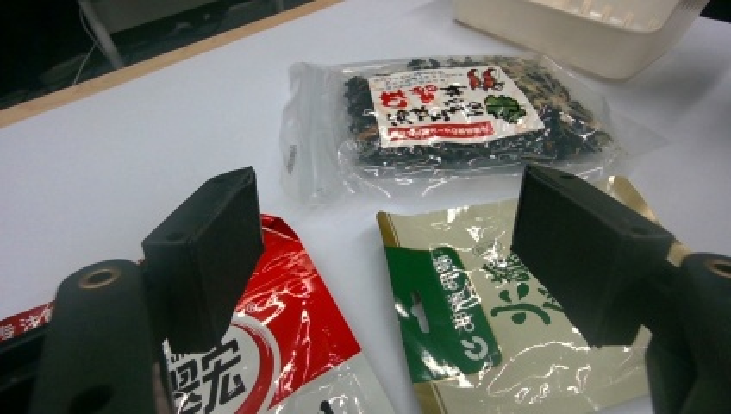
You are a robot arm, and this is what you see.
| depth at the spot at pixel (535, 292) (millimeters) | 201 |
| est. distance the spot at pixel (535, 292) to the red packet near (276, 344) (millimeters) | 139 |
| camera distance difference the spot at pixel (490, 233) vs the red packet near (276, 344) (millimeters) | 53 |
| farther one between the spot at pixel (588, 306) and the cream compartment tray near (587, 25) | cream compartment tray near (587, 25) |
